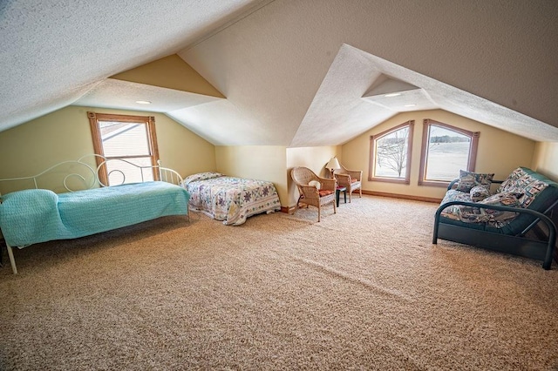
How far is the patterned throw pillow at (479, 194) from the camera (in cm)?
329.3
